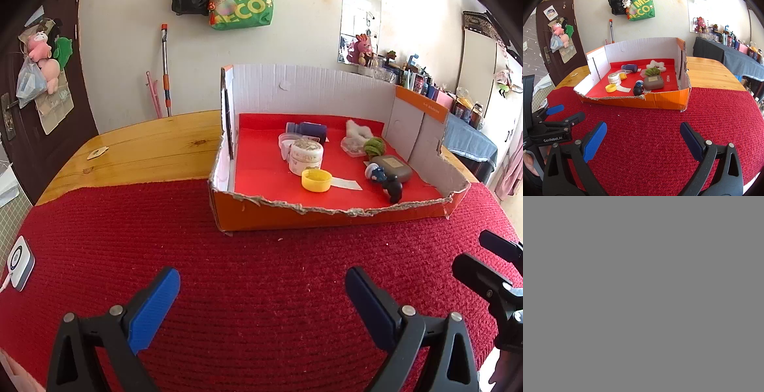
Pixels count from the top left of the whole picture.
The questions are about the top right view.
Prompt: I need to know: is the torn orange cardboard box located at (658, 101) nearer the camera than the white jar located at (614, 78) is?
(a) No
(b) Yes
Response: b

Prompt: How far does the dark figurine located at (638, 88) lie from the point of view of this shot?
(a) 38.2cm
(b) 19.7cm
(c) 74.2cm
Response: b

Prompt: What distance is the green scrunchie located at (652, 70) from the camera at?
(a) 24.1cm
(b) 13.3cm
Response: a

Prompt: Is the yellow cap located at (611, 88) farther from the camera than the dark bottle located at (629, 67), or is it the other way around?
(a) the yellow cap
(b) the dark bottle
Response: b

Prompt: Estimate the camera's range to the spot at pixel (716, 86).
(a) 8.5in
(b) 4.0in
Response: a

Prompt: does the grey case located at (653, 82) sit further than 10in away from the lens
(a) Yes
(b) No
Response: b

